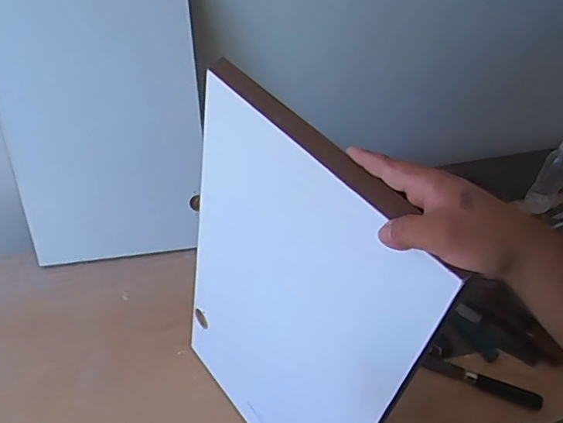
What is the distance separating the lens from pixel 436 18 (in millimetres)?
790

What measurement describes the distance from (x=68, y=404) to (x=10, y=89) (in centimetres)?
54.5

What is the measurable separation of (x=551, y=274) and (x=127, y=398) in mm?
700

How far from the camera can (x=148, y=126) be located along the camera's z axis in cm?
95.3

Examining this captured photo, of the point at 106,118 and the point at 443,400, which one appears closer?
the point at 443,400

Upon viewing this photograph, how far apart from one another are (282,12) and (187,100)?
9.94 inches

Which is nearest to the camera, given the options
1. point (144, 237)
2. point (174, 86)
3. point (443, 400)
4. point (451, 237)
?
point (451, 237)

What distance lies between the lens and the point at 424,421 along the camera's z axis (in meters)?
0.81

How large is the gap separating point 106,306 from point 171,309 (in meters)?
0.12

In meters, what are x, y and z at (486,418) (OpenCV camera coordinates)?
(0.340, 0.343, 0.816)

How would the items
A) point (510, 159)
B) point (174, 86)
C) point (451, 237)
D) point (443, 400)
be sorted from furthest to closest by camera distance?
point (510, 159) → point (174, 86) → point (443, 400) → point (451, 237)

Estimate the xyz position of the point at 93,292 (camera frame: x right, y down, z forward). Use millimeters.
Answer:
(-354, 152, 945)

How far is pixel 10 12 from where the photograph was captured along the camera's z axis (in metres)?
0.83

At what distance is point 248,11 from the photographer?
0.81 meters

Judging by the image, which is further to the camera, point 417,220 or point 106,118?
point 106,118

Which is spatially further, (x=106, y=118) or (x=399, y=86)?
(x=399, y=86)

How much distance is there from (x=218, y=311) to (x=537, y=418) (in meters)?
0.56

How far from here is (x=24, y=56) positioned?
2.862 feet

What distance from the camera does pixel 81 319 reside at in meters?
0.91

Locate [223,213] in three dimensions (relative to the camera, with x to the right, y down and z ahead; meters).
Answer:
(-0.076, 0.003, 0.655)

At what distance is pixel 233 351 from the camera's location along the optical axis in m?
0.76

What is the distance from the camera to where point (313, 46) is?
846mm

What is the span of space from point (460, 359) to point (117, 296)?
0.64 metres
